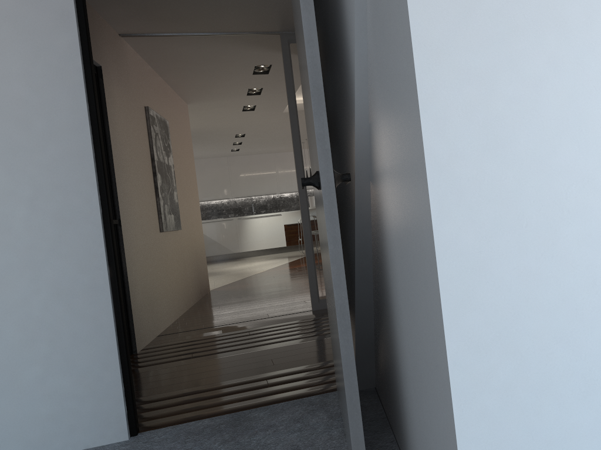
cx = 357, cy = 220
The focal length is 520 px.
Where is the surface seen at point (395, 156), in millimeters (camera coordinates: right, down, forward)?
(93, -154, 1259)

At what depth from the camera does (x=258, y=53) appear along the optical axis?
508cm

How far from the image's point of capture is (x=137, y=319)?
385cm

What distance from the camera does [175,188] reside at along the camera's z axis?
5456mm

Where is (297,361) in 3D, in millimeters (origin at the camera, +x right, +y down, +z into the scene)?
(-355, 844, 3078)

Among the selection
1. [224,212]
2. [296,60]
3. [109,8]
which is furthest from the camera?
[224,212]

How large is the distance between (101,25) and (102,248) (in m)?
2.40

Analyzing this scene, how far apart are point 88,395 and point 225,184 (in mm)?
10815

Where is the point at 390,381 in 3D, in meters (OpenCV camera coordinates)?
(0.12, 0.59, 1.87)

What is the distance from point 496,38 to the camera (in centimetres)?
98

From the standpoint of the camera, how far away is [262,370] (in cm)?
298

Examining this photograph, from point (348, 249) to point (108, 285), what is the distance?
1.02m

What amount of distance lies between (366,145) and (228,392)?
1.64 meters

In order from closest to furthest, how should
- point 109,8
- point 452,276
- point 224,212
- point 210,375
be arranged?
point 452,276 < point 210,375 < point 109,8 < point 224,212

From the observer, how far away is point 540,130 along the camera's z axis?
38.9 inches

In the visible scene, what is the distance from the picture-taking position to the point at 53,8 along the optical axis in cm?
212

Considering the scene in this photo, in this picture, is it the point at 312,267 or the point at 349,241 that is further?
the point at 312,267

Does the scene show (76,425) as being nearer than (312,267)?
Yes

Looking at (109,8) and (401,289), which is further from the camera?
(109,8)

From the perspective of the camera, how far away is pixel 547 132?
0.99m

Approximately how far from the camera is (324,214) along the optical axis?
157cm

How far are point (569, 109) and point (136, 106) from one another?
4.25 metres

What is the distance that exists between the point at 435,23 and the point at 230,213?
12.5 metres
